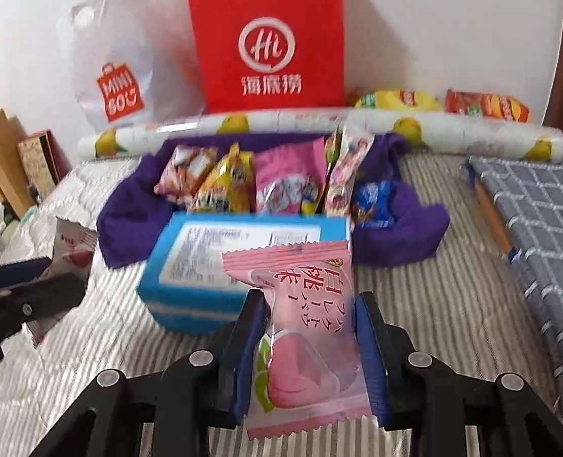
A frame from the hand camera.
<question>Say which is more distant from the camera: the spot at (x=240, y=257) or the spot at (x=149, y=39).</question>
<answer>The spot at (x=149, y=39).</answer>
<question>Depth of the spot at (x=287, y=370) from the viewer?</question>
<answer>Approx. 9.7 centimeters.</answer>
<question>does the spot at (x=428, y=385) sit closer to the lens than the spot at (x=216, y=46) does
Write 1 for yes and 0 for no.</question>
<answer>1</answer>
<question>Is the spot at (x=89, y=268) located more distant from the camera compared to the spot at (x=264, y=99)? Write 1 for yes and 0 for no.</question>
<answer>0</answer>
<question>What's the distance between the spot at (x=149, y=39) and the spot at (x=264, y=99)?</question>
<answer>Approx. 21.5 centimeters.</answer>
